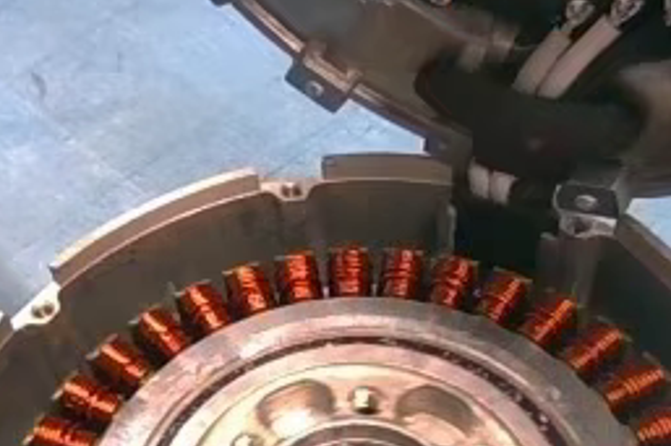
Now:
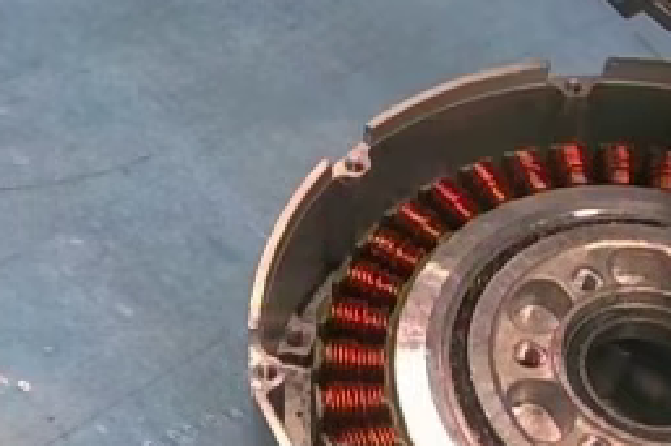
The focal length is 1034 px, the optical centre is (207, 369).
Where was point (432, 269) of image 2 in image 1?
[121, 420]
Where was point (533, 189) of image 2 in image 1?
[250, 310]
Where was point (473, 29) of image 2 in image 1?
[259, 117]
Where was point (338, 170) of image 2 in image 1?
[20, 320]
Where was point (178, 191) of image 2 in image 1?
out of view
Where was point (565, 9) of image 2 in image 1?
hidden
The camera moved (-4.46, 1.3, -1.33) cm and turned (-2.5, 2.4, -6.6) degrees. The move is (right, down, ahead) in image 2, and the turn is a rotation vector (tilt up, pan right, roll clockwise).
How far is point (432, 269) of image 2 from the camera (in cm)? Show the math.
Match in image 1: (121, 420)
Lens distortion: small
Without the rotation = (121, 420) rotated by (2.5, -2.4, 6.6) degrees = (75, 362)
Disparity in x = 75 - 432 = -357 px
Pixels from centre = 75 - 207 = -132 px
Depth = (focal length * move right - pixels from centre * move ahead) / disparity = (1034 * (-4.46) - (-132) * (-1.33)) / (-357) = (-4611.64 - 175.56) / (-357) = -4787.2 / (-357) = 13.4 cm
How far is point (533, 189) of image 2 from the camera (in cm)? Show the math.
Match in image 1: (250, 310)
Lens distortion: small
Without the rotation = (250, 310) rotated by (2.5, -2.4, 6.6) degrees = (216, 268)
Disparity in x = 216 - 533 = -317 px
Pixels from centre = 216 - 207 = 9 px
Depth = (focal length * move right - pixels from centre * move ahead) / disparity = (1034 * (-4.46) - 9 * (-1.33)) / (-317) = (-4611.64 - (-11.97)) / (-317) = -4599.67 / (-317) = 14.5 cm
